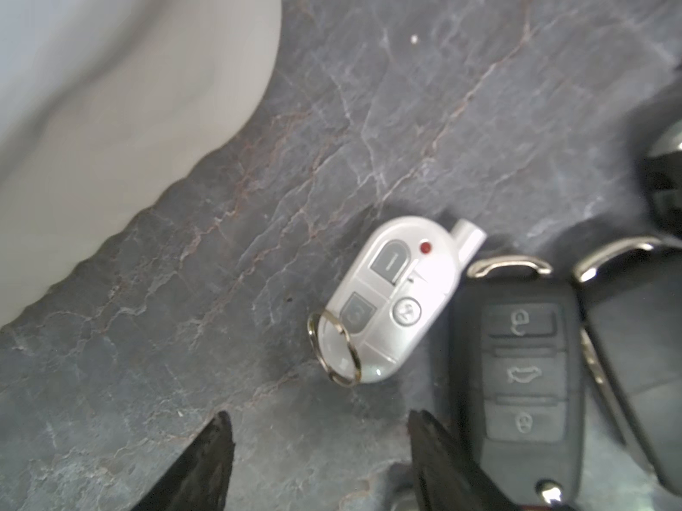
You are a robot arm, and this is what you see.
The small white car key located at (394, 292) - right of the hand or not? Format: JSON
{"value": true}

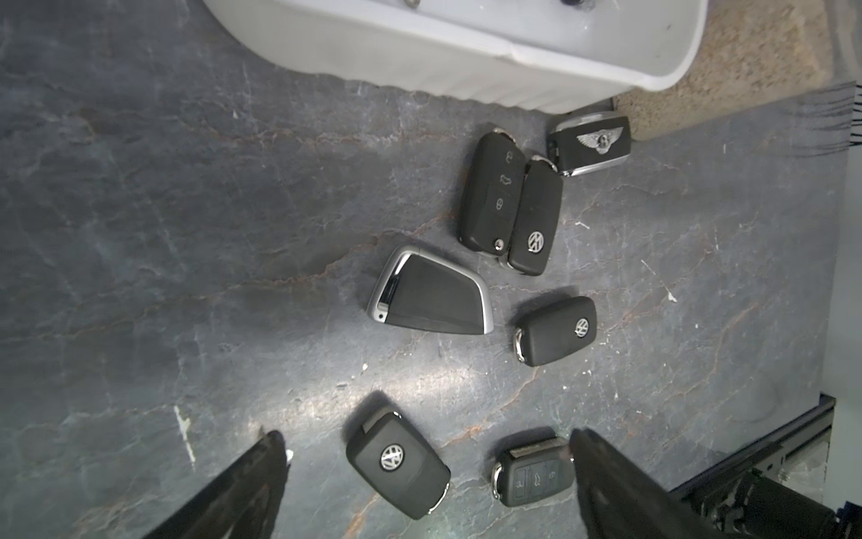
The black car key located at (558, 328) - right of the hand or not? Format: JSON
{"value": true}

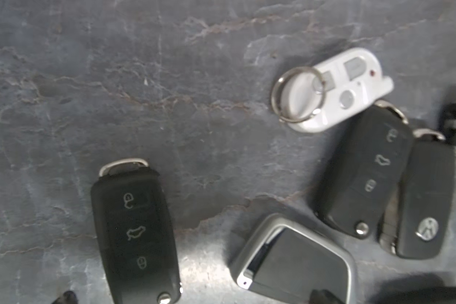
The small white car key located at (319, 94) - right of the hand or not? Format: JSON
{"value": true}

